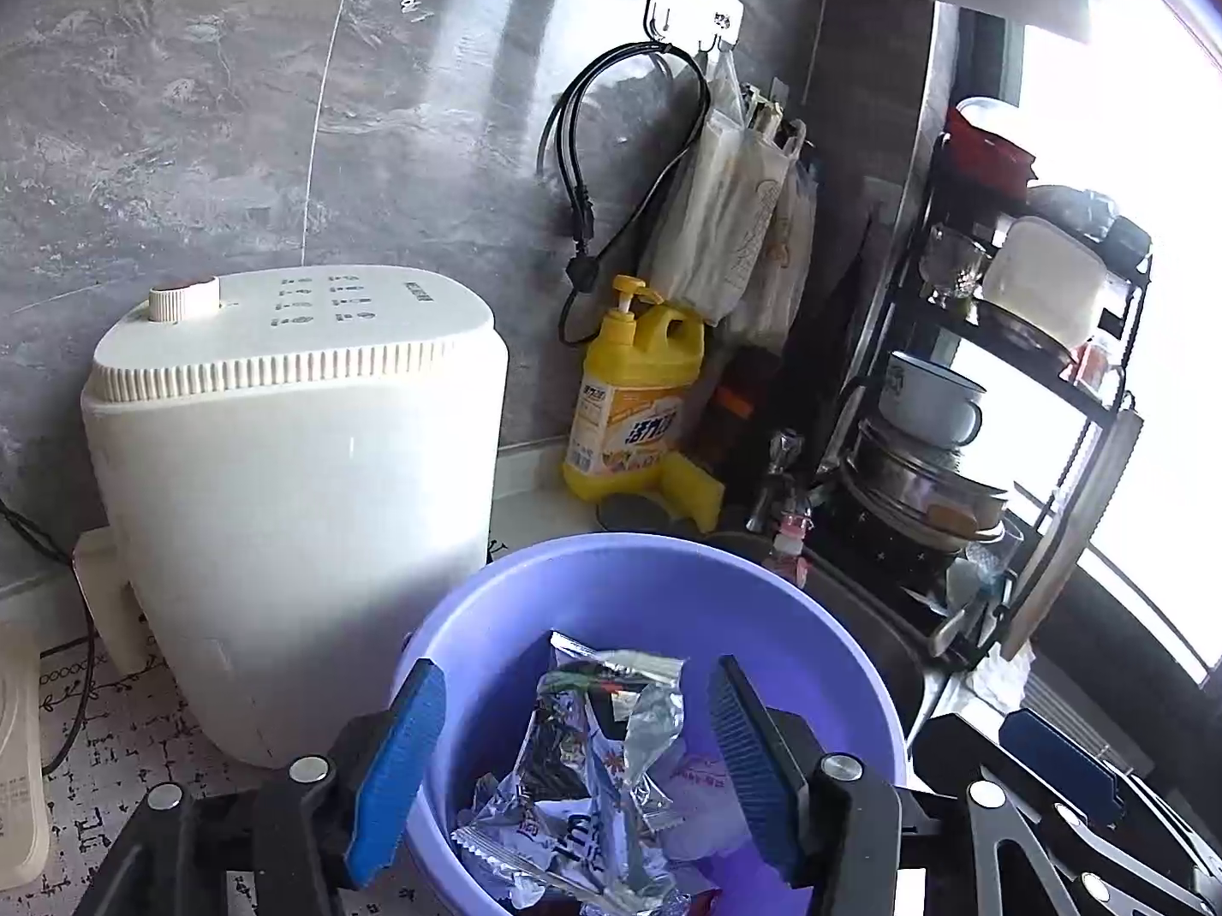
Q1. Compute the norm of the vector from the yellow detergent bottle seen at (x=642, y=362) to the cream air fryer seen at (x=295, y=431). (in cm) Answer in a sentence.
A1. A straight line from the yellow detergent bottle seen at (x=642, y=362) to the cream air fryer seen at (x=295, y=431) would be 39 cm long.

